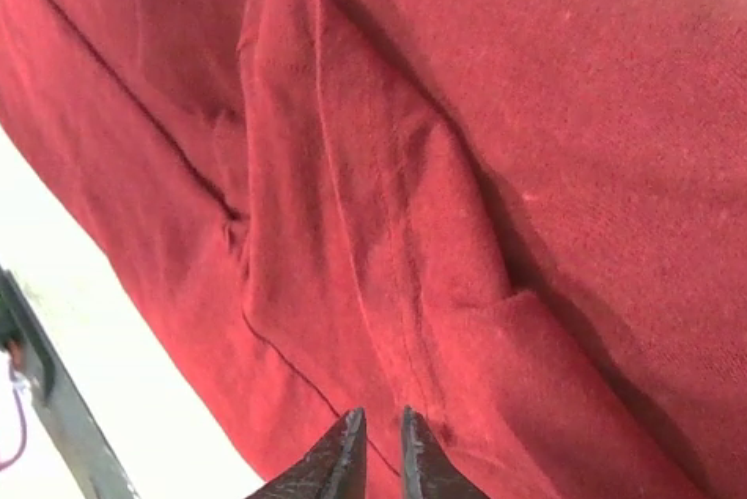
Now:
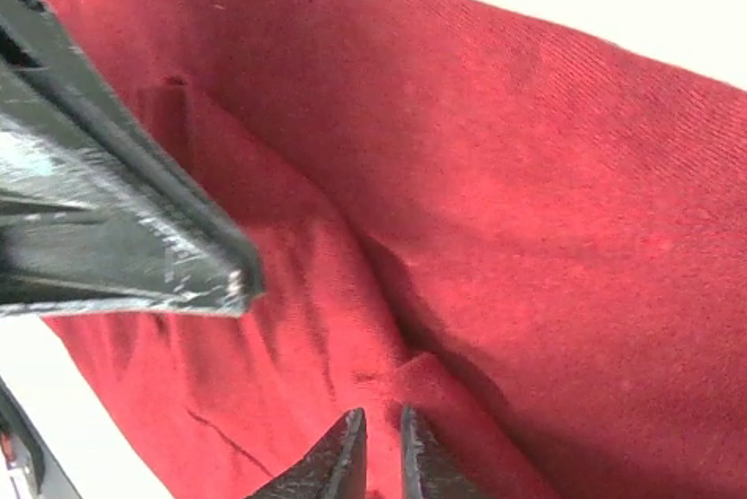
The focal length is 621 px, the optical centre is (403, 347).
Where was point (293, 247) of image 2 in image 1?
[402, 170]
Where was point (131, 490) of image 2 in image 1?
[151, 411]
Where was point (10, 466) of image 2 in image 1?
[14, 377]
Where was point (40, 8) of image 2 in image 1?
moved
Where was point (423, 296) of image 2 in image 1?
[538, 232]
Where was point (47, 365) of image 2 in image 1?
[76, 278]
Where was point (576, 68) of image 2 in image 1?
out of view
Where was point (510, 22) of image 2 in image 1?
out of view
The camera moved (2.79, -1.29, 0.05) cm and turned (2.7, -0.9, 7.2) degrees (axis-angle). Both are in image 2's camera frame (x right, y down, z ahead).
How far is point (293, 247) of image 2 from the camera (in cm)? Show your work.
In image 1: (402, 170)
Lens distortion: small
Without the rotation = (402, 170) rotated by (-2.7, 0.9, -7.2) degrees = (392, 202)
Disparity in x = 392 − 293 = 99 px
Pixels from centre = 392 − 403 = -11 px
Depth = (focal length × move right − pixels from centre × move ahead) ÷ disparity = (621 × 2.79 − (-11) × 0.05) ÷ 99 = (1732.59 − (-0.55)) ÷ 99 = 1733.14 ÷ 99 = 17.5 cm
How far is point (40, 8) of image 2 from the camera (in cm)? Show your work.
In image 1: it moved, so can't triangulate
Estimated depth ≈ 13.8 cm
